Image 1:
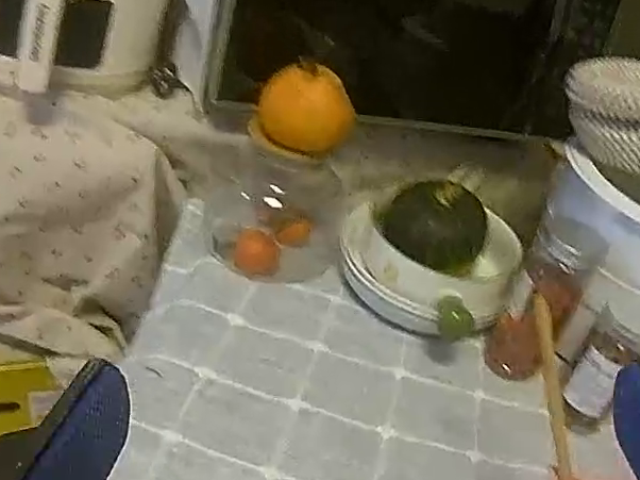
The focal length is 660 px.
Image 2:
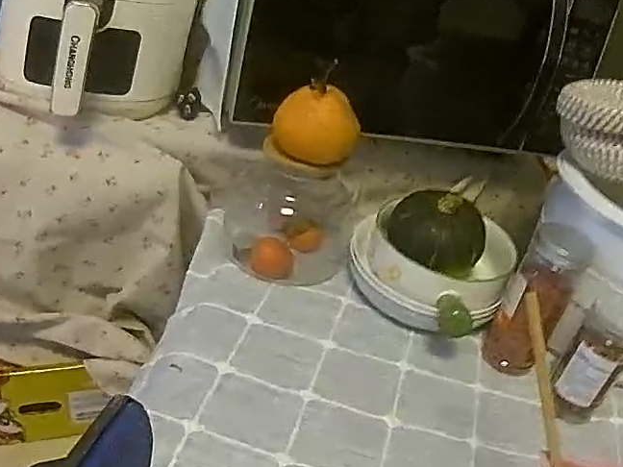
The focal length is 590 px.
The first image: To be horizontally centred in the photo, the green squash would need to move left.
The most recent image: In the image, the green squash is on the right.
